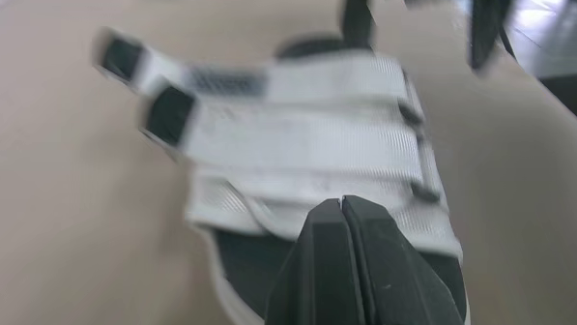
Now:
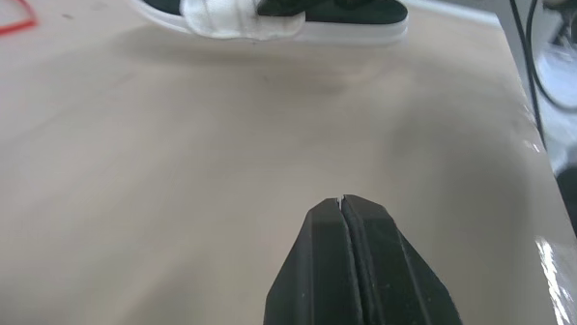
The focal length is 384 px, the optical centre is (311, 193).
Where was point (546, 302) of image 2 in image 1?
out of view
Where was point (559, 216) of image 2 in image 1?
out of view
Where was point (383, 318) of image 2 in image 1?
on the gripper
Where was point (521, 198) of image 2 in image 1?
[544, 132]
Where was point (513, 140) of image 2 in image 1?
[494, 71]
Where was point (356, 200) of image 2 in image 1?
on the gripper
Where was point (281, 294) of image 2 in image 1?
on the gripper
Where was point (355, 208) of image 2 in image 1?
on the gripper
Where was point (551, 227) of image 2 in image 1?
out of view
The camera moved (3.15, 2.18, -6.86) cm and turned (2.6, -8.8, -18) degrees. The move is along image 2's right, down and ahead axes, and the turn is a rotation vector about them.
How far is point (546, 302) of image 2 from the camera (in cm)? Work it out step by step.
Same point in image 1: out of view, so can't triangulate
Estimated depth ≈ 21.8 cm
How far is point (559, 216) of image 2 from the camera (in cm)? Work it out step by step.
Same point in image 1: out of view, so can't triangulate
Estimated depth ≈ 28.3 cm
